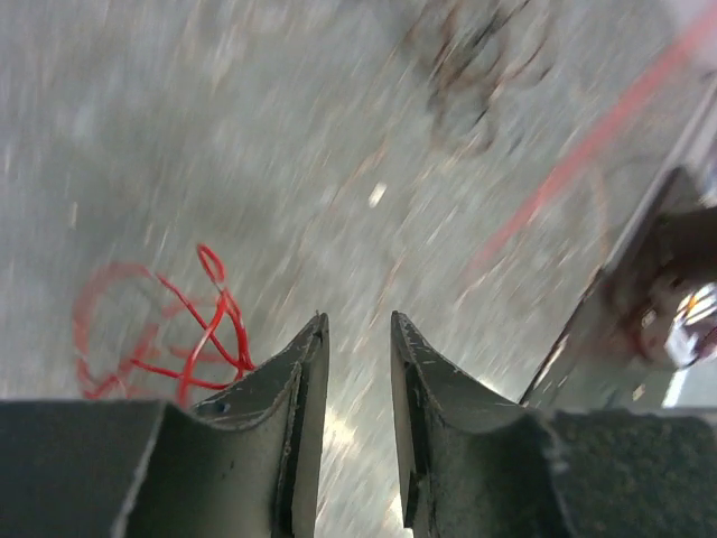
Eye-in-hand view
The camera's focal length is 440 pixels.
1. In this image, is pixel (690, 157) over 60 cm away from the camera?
No
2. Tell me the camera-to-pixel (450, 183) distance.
26.1 cm
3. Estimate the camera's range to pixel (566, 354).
28.9 cm
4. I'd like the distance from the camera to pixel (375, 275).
22.4 cm
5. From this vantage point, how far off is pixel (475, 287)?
25.8 cm
